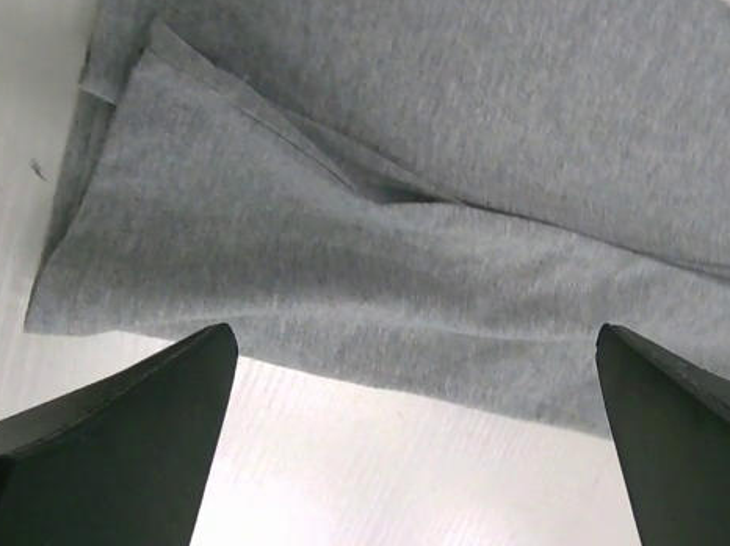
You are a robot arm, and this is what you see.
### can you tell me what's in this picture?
a piece of grey fabric, folded over and a bit wrinkled, lies on a pale surface with two dark gripper fingers reaching in from the bottom corners.

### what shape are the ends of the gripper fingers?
tapered with rounded tips

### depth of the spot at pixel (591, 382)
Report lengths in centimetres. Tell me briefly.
29.1 cm from the camera.

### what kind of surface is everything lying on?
it's a pale, whitish surface with faint streaks, like a light tabletop.

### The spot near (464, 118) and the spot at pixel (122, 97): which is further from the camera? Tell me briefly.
The spot near (464, 118) is the more distant one.

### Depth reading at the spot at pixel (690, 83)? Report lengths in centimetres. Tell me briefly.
Roughly 24.8 cm from the viewpoint.

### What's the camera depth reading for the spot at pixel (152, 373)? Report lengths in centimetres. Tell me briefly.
Maybe 11.2 cm.

